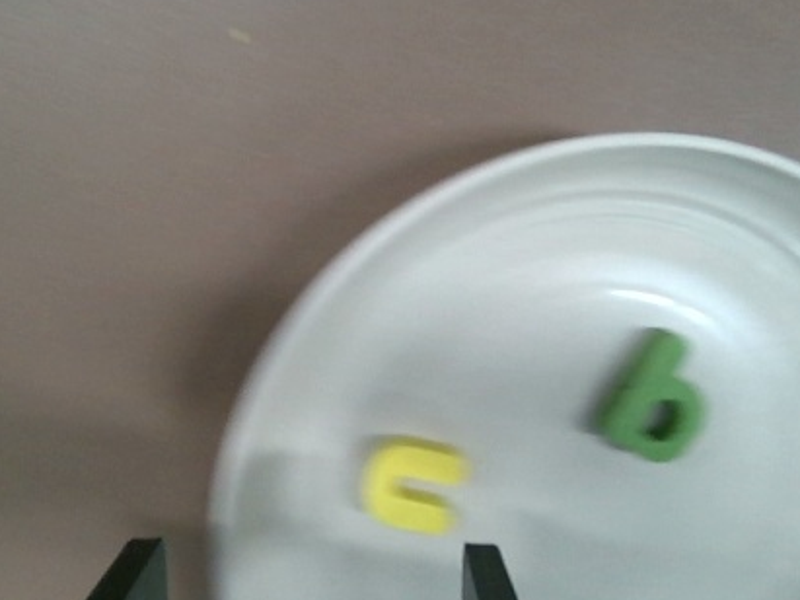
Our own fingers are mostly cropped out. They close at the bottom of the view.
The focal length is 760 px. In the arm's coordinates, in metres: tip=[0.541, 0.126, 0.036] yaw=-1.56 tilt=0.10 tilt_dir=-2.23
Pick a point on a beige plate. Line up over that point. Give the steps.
Beige plate: pixel (322, 322)
Going straight down, the gripper lands at: (314, 510)
Offset right in the picture ≈ 0.003 m
Offset up in the picture ≈ 0.053 m
Picture right, in the arm's axes = (cos(yaw), sin(yaw)) = (cos(-1.56), sin(-1.56)) = (0.011, -1.000)
Picture up, in the arm's axes = (-sin(yaw), cos(yaw)) = (1.000, 0.011)
Move = offset right × picture right + offset up × picture up = 0.003 × (0.011, -1.000) + 0.053 × (1.000, 0.011) = (0.053, -0.002) m
Target = tip + move = (0.541, 0.126) + (0.053, -0.002) = (0.594, 0.124) m
Distance to move = √(0.053² + (-0.002)²) = 0.053 m
Lined up already (within 0.02 m)? 0.053 ≥ 0.02, so no
